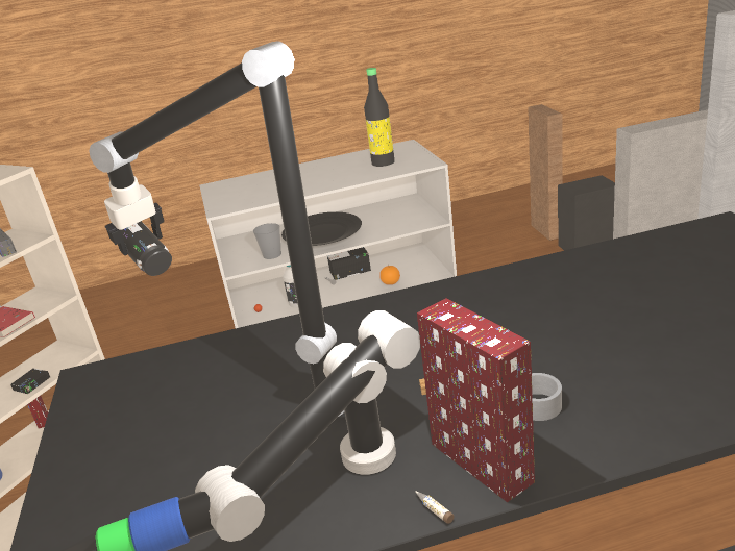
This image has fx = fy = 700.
**Question:** Is the jar near (x=146, y=249) more remote from the camera than the marker near (x=436, y=507)?
**Answer:** yes

**Question:** depth of the box near (x=479, y=396)
Report lengths in m. Digits only.
**Answer:** 1.13

**Question:** Guess how far the surface at (x=136, y=254) is from the lens. Report lengths in m. Digits only.
**Answer:** 1.45

**Question:** the depth at the surface at (x=732, y=318) (m)? Digits only.
**Answer:** 1.56

